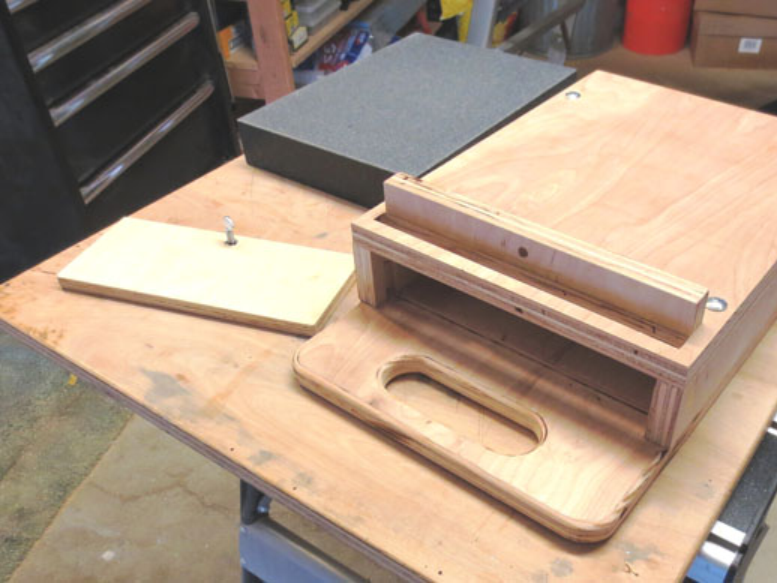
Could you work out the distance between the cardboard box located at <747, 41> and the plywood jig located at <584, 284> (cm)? 214.9
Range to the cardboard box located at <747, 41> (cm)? 281.5
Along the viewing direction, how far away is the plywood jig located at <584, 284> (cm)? 84.7
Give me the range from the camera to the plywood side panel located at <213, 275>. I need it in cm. 100.3
